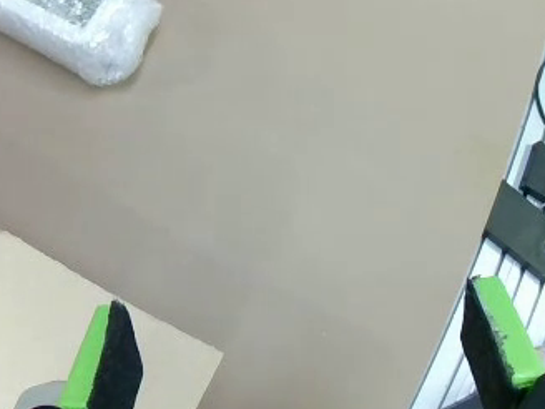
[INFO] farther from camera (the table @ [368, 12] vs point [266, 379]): The table @ [368, 12].
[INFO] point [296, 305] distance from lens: 437mm.
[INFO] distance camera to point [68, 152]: 430mm.
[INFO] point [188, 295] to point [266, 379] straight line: 83mm.
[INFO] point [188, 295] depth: 425mm.
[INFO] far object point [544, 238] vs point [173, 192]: Point [544, 238].
